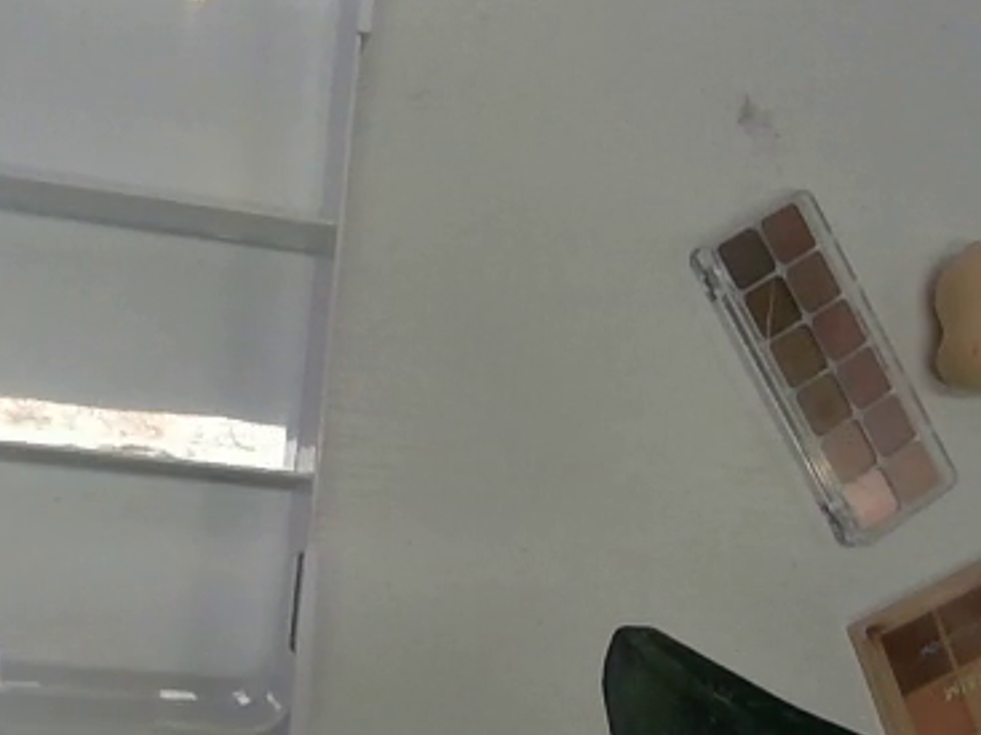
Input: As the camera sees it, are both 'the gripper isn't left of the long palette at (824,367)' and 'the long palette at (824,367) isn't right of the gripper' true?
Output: no
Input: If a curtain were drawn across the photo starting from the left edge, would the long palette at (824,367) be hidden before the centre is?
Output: no
